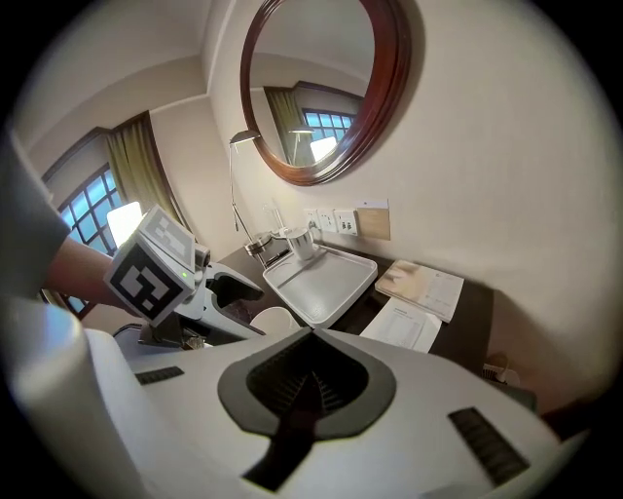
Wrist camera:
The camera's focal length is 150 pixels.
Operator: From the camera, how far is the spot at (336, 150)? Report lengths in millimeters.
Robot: 347 millimeters
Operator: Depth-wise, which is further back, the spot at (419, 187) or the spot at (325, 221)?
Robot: The spot at (325, 221)
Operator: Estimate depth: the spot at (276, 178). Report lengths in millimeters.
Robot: 696 millimeters
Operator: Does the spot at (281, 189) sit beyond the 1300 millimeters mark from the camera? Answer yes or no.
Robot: No
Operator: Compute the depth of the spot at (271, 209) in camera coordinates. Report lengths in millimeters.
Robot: 871 millimeters
